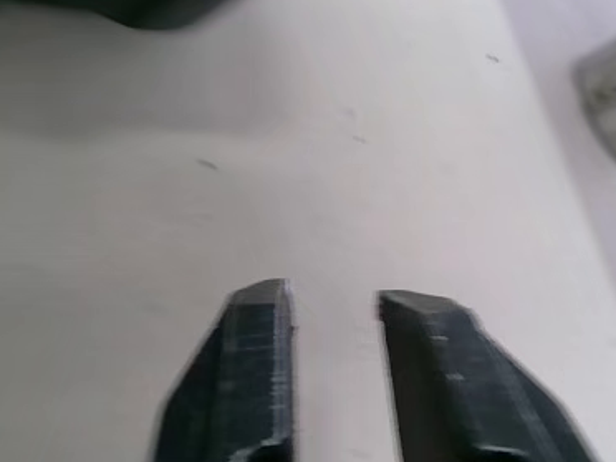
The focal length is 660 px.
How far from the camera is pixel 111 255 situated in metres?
0.121

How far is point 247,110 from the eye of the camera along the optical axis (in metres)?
0.167

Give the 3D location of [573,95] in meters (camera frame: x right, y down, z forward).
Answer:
(0.142, -0.072, 0.360)

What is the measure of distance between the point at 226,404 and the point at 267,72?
0.124 metres

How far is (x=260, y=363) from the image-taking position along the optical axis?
77 mm

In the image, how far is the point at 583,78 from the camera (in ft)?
1.188

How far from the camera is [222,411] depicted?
69 mm

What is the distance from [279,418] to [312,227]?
101 mm

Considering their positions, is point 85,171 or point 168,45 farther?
point 168,45

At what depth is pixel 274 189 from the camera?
16.2 centimetres

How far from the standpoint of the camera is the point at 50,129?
0.121m

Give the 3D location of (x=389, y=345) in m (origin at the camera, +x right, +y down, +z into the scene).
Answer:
(0.012, 0.017, 0.099)

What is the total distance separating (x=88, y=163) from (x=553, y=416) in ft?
0.306

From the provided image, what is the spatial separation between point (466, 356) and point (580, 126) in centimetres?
30.9

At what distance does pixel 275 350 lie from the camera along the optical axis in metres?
0.080

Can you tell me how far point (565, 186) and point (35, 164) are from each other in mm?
252

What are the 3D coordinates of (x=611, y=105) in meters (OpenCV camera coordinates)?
(0.157, -0.065, 0.348)

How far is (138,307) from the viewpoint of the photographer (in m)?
0.121
